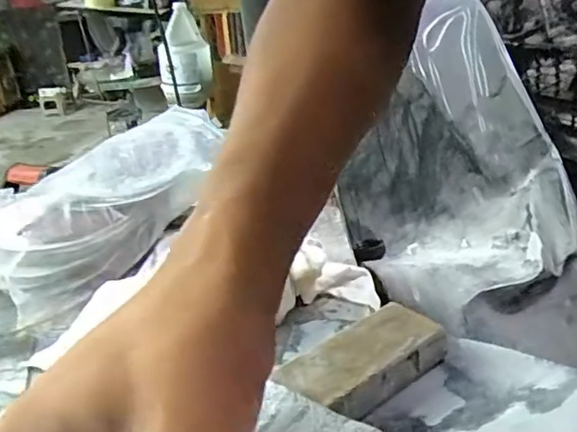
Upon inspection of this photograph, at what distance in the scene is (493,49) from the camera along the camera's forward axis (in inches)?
22.14

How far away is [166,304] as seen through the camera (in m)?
0.197

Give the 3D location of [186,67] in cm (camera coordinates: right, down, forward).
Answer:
(-28.0, -41.0, 158.9)

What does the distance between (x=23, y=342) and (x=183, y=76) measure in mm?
1312

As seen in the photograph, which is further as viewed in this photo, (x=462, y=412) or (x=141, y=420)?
(x=462, y=412)

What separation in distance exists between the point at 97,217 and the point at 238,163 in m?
0.241

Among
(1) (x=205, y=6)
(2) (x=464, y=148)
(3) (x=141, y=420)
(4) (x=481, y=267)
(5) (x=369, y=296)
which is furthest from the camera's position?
(1) (x=205, y=6)

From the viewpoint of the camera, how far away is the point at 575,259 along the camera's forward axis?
47.2cm

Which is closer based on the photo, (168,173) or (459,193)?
(168,173)

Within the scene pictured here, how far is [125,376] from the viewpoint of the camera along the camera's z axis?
18.5 cm

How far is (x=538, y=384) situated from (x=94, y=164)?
368 millimetres

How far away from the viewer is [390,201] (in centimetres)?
54.1

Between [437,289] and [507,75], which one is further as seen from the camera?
[507,75]

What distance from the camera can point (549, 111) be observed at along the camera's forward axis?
1.939 meters

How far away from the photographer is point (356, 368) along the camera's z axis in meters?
0.300

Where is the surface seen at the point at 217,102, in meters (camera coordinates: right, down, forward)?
(-0.208, -0.334, 1.703)

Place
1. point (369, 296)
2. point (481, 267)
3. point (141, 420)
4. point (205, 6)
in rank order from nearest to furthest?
1. point (141, 420)
2. point (369, 296)
3. point (481, 267)
4. point (205, 6)

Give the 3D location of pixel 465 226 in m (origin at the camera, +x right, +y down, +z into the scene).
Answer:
(0.160, 0.009, 0.523)

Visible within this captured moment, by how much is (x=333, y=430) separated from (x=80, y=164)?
33.6 centimetres

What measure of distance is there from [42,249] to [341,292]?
218mm

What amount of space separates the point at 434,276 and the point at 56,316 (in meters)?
0.281

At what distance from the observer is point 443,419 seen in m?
0.290

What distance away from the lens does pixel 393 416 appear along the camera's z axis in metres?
0.298
